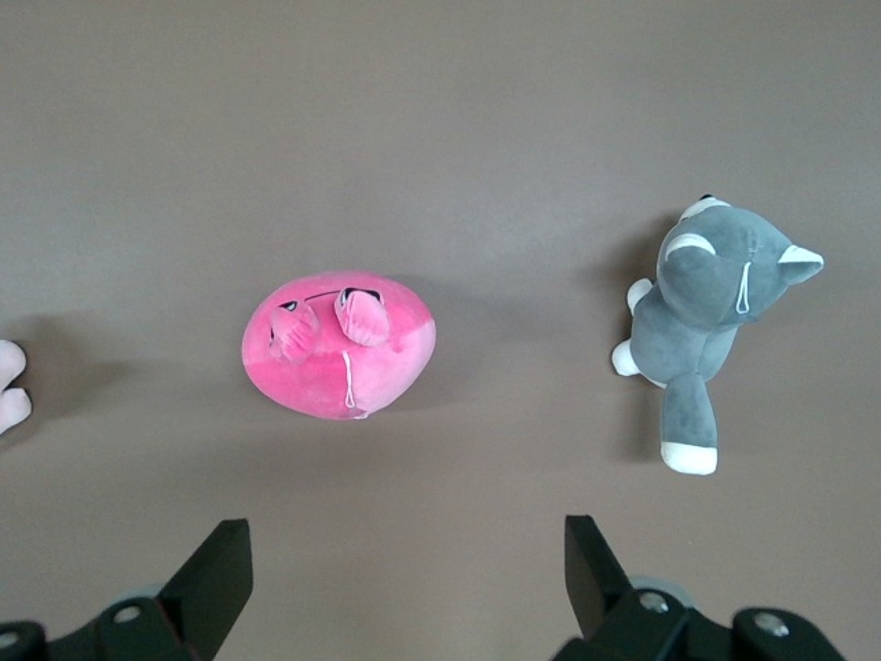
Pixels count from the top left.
(1) how wide is the pink toy seen at (344, 342), more than 9 centimetres? Write 1 for yes and 0 for no.
Solution: 1
(2) Please tell me the depth of the pink toy seen at (344, 342) as seen from the camera. (Unit: centimetres) Round it.
Solution: Roughly 45 centimetres
